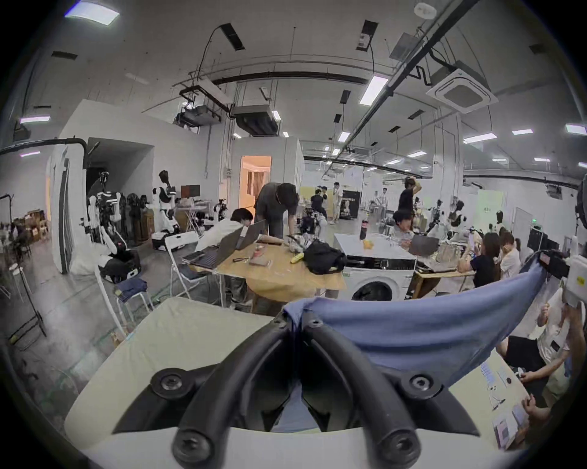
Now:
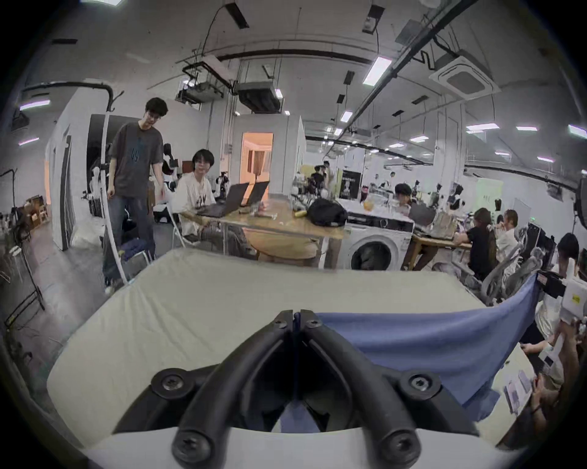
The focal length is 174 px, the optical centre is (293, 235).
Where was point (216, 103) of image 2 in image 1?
[214, 126]
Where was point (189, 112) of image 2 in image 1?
[187, 136]
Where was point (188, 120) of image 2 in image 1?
[186, 143]
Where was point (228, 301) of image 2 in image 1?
hidden
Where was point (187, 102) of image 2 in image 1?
[185, 126]
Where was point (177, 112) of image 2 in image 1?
[175, 136]
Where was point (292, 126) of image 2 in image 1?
[290, 148]
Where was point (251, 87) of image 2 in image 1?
[248, 110]
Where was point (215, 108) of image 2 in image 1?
[214, 132]
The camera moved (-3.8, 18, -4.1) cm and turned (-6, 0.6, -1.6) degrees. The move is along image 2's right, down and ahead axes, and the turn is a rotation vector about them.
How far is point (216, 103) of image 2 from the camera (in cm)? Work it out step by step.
Match in image 1: (214, 126)
Lens distortion: too large to triangulate
Depth ~ 422.2 cm
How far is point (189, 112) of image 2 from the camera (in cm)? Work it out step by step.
Match in image 1: (187, 136)
Lens distortion: too large to triangulate
Depth ~ 373.0 cm
